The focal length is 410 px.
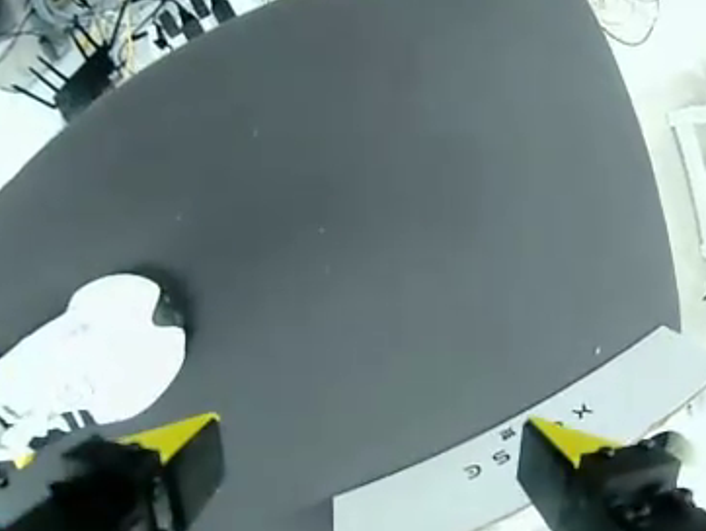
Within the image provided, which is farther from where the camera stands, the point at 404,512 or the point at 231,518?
the point at 231,518

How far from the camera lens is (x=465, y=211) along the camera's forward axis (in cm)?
30.3

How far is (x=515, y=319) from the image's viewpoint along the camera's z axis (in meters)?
0.32

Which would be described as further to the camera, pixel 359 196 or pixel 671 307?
pixel 671 307

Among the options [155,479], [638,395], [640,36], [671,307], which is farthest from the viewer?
[640,36]

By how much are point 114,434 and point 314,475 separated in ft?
0.67

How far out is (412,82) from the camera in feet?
0.93

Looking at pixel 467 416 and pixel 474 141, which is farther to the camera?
pixel 467 416

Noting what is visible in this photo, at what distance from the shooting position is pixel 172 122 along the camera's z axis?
0.925ft

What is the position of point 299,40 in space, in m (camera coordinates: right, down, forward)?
(-0.041, -0.170, 0.275)

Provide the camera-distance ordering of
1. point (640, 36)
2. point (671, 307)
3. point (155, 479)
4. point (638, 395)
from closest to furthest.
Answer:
1. point (155, 479)
2. point (638, 395)
3. point (671, 307)
4. point (640, 36)

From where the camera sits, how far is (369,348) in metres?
0.32

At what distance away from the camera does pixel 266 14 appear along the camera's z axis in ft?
0.89

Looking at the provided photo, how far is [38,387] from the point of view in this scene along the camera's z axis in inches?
9.19

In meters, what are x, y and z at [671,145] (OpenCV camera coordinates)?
(1.101, -0.432, 1.067)

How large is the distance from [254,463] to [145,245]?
0.705 feet

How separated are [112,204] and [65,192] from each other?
2.10 inches

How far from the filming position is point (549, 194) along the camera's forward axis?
303mm

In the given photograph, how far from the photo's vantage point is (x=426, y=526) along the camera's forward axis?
10.48 inches

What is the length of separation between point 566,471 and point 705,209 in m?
1.58

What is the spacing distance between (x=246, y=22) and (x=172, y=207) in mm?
155

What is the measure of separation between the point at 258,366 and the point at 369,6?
29.7cm

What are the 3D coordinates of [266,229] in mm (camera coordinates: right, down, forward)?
(-64, -27, 300)
